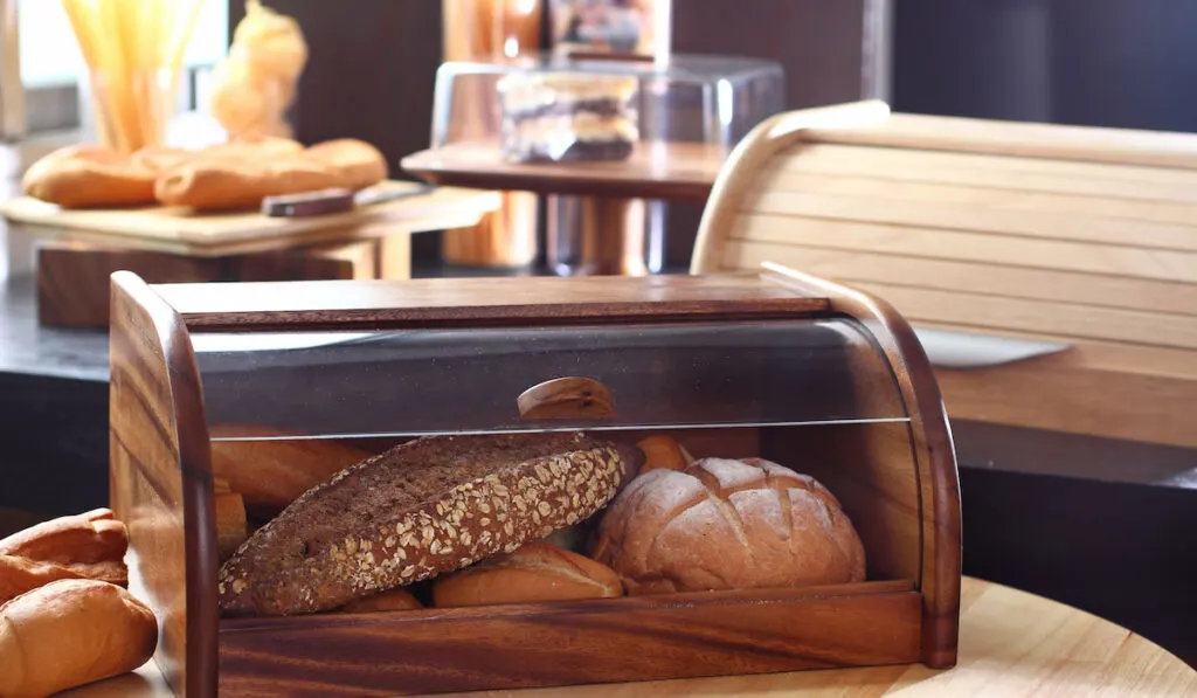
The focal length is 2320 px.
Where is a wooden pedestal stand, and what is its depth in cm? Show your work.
Position in the image: (587, 184)
Edge pixels: (402, 166), (704, 200)
Span in pixels = sqrt((704 - 402)**2 + (200 - 166)**2) = 304 px
Actual span ~ 24.4 cm
Distance = focal length * actual span / span in pixels = 2320 * 24.4 / 304 = 186.2 cm
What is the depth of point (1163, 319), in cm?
154.4
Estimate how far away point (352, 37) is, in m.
2.18
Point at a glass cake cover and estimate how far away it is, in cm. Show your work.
Position in the image: (600, 104)
Edge pixels: (435, 111), (782, 97)
Span in pixels = sqrt((782 - 435)**2 + (111 - 97)**2) = 347 px
Actual span ~ 28.5 cm
Distance = focal length * actual span / span in pixels = 2320 * 28.5 / 347 = 190.5 cm
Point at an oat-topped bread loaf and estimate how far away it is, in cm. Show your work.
Position in the image: (417, 516)
Edge pixels: (220, 585), (618, 451)
Span in pixels = sqrt((618 - 220)**2 + (585 - 451)**2) = 420 px
Actual span ~ 22.8 cm
Distance = focal length * actual span / span in pixels = 2320 * 22.8 / 420 = 125.9 cm
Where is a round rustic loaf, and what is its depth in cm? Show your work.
Position in the image: (728, 531)
Edge pixels: (599, 529), (855, 531)
Span in pixels = sqrt((855 - 599)**2 + (531 - 529)**2) = 256 px
Actual span ~ 14.3 cm
Distance = focal length * actual span / span in pixels = 2320 * 14.3 / 256 = 129.6 cm
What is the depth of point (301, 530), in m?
1.25
